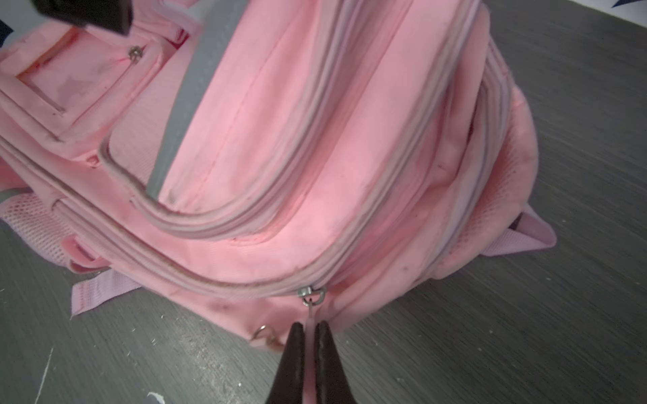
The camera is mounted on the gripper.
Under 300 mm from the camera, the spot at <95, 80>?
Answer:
yes
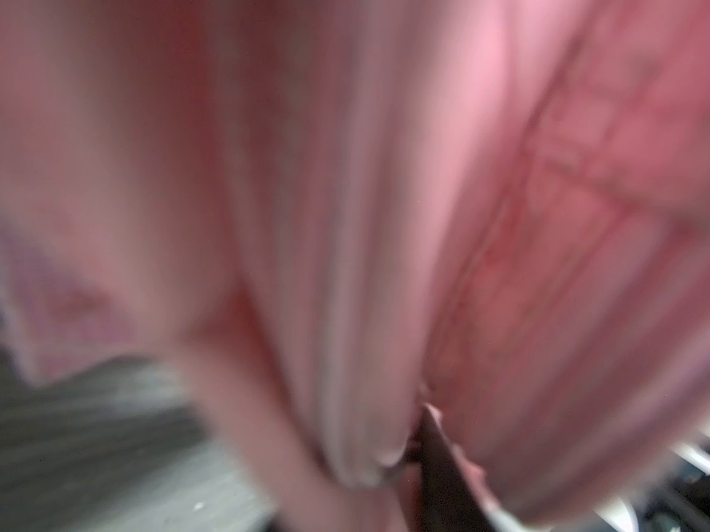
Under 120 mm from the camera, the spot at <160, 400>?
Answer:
yes
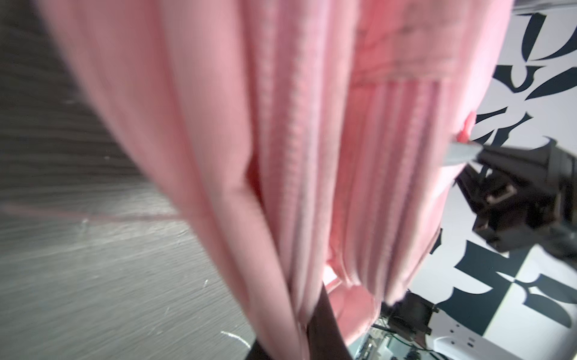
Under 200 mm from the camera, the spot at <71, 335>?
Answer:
yes
